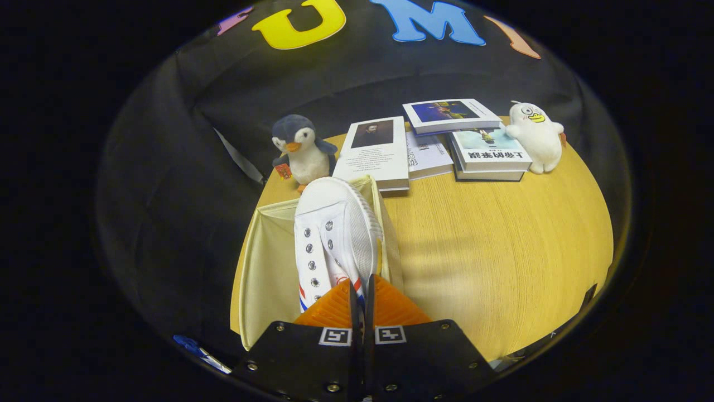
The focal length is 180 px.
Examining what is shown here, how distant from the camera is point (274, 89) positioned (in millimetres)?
504

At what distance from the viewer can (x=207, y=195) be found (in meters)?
0.608

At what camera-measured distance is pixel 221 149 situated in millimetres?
671

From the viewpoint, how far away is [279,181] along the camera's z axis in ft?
1.941

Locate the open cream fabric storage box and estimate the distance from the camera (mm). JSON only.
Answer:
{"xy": [268, 263], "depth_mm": 248}

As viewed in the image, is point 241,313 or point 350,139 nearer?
point 241,313

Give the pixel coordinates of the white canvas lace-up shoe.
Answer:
(334,240)

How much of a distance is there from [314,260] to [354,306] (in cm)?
6.4

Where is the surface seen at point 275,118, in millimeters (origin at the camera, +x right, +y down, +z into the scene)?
(-369, -437, 627)

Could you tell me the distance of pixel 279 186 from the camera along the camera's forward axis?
57.5cm

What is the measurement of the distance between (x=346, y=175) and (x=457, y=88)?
0.575 metres

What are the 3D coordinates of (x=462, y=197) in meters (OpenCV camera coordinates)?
(0.207, -0.025, 0.339)

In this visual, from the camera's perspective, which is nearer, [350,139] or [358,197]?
[358,197]

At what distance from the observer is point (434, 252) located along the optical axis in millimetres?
301

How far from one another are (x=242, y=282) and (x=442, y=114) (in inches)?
22.10

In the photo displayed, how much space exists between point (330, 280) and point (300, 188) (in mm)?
398

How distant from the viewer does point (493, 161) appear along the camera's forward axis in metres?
0.282

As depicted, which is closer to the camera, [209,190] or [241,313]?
[241,313]

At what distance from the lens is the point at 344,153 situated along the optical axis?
1.425ft

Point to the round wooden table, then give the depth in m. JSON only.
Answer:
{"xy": [502, 251], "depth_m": 0.250}
